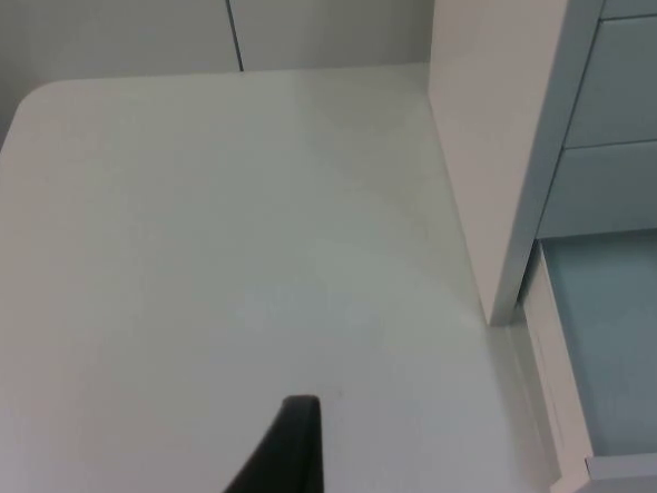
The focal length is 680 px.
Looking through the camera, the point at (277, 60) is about sixty-eight centimetres away.
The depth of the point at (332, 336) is forty-nine centimetres.
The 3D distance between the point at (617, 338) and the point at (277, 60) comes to forty-one centimetres.
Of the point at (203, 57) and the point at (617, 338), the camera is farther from the point at (203, 57).
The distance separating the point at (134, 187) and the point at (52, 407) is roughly twenty-one centimetres.
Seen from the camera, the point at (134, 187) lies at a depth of sixty centimetres.
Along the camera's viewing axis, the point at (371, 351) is forty-eight centimetres out.
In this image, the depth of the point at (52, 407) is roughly forty-seven centimetres.
